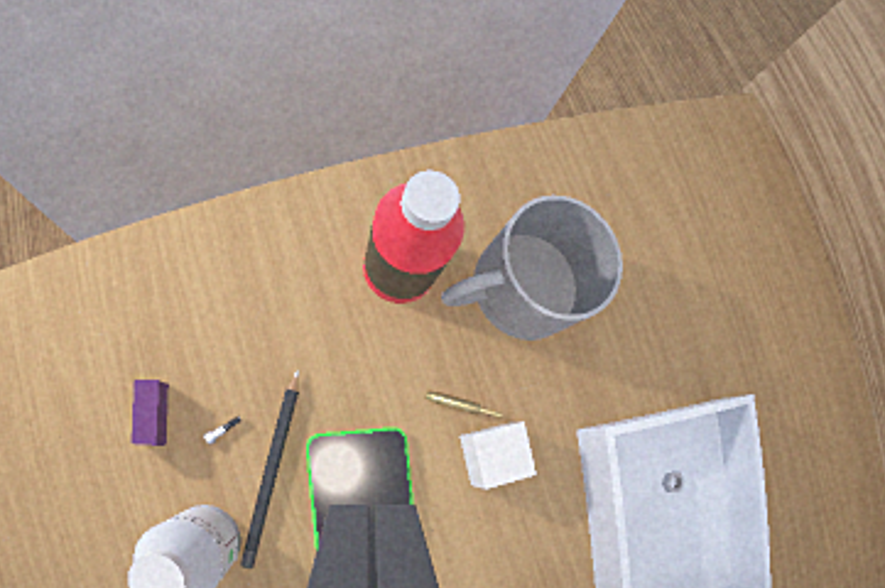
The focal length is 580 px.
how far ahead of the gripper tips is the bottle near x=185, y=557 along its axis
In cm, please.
15.7cm
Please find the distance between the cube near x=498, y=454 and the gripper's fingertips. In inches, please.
11.4in
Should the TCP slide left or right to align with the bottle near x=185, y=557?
left
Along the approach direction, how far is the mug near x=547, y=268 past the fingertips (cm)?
34.7cm
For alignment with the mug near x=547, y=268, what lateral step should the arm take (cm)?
14.0cm to the right
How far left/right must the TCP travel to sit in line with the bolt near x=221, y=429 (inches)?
4.1in to the left
